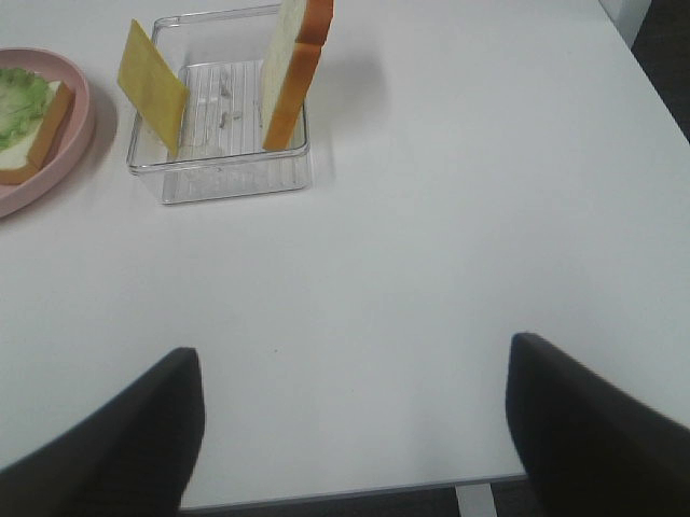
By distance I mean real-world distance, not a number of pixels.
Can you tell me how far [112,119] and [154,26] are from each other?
9.2 cm

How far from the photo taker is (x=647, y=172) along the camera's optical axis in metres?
0.416

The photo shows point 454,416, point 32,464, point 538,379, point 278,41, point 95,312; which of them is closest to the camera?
point 32,464

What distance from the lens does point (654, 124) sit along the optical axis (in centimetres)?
44.4

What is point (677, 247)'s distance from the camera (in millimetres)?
378

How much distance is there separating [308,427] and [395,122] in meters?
0.264

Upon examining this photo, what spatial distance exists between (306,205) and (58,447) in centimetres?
34.6

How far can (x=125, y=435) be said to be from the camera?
0.083 m

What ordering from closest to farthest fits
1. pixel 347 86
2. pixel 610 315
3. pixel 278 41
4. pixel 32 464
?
pixel 32 464, pixel 610 315, pixel 278 41, pixel 347 86

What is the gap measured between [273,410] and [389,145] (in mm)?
234

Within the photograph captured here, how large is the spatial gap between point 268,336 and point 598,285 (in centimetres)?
22.4

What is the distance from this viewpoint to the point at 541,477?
10.4cm

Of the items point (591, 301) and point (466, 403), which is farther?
point (591, 301)

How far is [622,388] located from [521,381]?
259 millimetres

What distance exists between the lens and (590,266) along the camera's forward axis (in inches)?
14.73

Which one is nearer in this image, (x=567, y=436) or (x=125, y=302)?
(x=567, y=436)

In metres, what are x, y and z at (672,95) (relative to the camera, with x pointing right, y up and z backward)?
(0.879, 0.386, -1.463)

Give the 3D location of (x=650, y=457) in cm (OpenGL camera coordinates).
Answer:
(4.0, -2.9, -7.1)

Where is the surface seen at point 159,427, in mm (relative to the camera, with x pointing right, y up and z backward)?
(-33, -33, -95)

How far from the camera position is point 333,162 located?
44.6 cm

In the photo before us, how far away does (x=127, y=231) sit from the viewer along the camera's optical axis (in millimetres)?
419

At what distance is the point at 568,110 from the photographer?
459mm

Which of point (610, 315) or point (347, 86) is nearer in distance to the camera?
point (610, 315)
